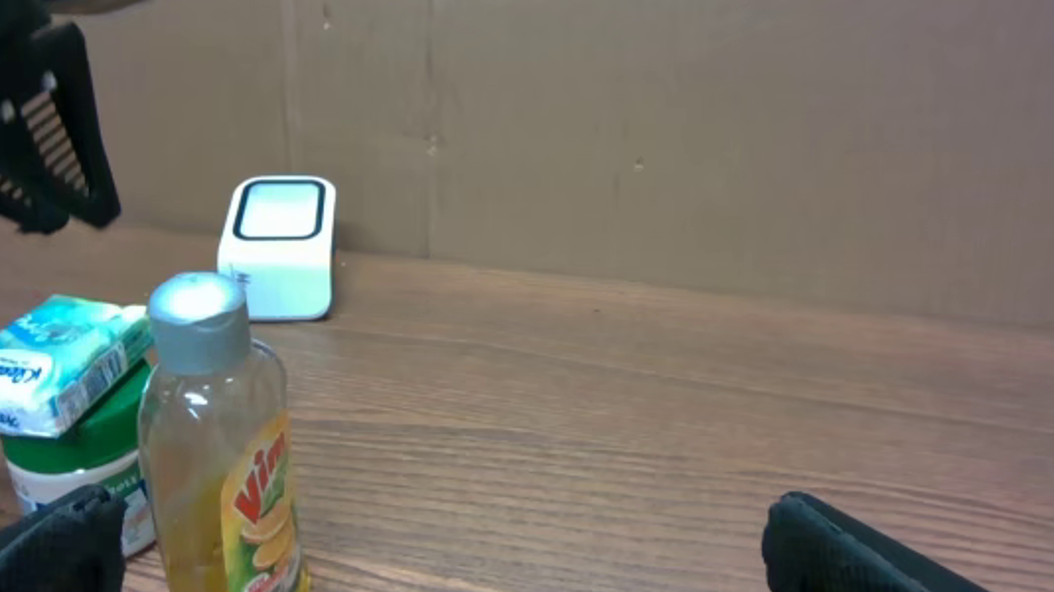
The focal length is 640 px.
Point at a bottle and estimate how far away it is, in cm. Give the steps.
Pixel: (214, 427)
Endpoints: (144, 468), (289, 451)
Size in the image = sqrt((289 - 144)^2 + (468 - 451)^2) = 146 px
Physical size: about 4.9 cm
Distance = focal length * physical size / size in the image = 640 * 4.9 / 146 = 21.5 cm
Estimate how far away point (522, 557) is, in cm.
31.7
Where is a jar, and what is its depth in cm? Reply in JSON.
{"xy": [68, 460], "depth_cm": 26.8}
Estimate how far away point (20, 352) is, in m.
0.263
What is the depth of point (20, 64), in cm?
22.5
